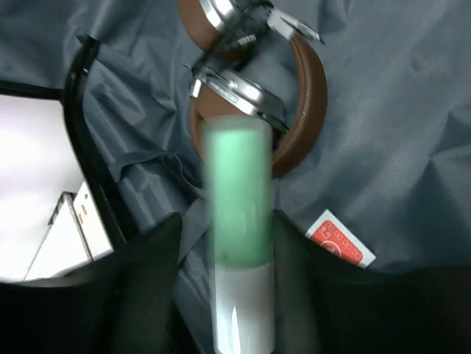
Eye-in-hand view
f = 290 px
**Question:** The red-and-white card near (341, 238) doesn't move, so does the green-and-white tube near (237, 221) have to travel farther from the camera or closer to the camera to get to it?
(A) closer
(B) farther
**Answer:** (B) farther

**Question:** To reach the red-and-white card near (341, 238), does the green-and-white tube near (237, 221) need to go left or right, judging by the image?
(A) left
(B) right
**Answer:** (B) right

